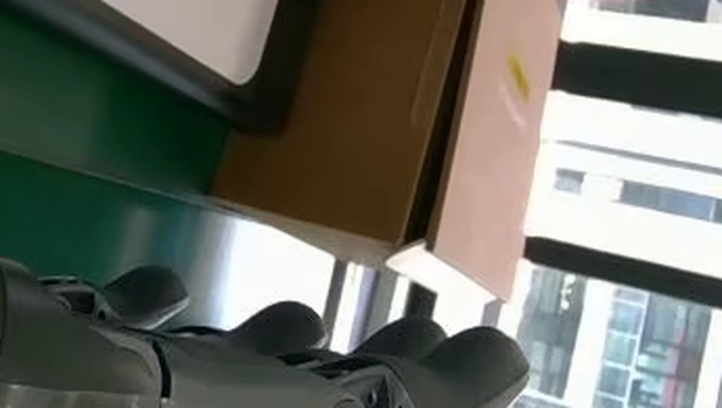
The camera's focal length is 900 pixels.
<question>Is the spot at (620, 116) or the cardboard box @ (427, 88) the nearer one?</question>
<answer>The cardboard box @ (427, 88).</answer>
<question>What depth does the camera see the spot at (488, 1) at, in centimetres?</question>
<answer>48 cm.</answer>
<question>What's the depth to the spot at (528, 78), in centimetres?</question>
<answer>59 cm.</answer>
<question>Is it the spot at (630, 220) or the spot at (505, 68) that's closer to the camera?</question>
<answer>The spot at (505, 68).</answer>
